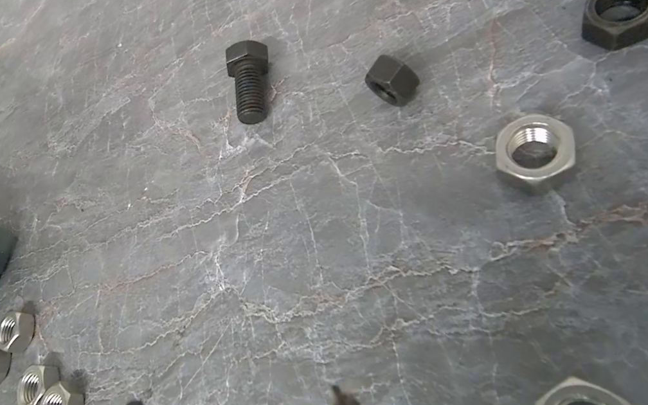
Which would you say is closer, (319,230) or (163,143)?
(319,230)

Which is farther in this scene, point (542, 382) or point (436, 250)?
point (436, 250)

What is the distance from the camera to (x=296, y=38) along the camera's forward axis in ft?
0.818

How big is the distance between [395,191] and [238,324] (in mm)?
92

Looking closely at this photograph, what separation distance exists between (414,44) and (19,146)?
1.132ft

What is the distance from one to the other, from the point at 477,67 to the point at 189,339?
0.178 metres

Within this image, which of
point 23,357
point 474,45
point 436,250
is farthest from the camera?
point 23,357

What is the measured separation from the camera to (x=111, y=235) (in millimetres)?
262

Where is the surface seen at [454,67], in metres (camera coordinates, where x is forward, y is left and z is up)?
(0.205, -0.055, 0.056)

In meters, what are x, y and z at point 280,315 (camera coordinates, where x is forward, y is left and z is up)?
(0.200, 0.021, -0.047)

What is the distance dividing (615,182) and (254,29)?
0.637 feet

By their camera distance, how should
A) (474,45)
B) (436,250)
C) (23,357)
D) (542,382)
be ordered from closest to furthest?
1. (542,382)
2. (436,250)
3. (474,45)
4. (23,357)

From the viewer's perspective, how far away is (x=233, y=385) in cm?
19.9

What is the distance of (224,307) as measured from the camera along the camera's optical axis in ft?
0.699

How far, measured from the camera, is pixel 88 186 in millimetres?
288

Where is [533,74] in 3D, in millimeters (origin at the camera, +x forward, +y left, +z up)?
(191, -80, 49)

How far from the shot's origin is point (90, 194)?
284 mm

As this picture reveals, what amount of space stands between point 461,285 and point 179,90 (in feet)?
0.666

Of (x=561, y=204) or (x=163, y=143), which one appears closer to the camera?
(x=561, y=204)

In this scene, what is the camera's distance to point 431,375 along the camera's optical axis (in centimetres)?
17.1

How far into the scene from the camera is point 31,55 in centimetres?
39.7

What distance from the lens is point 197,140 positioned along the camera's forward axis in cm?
25.7
